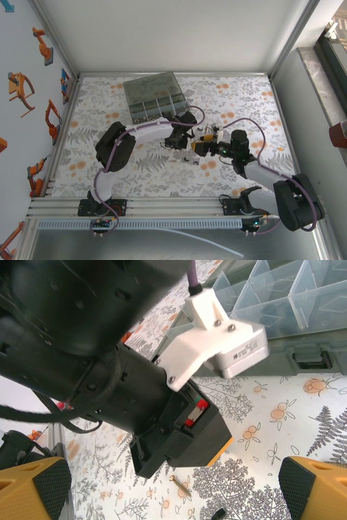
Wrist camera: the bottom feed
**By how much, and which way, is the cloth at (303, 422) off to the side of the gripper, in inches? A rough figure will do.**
5 in right

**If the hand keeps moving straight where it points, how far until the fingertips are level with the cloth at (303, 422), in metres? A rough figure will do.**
0.09 m

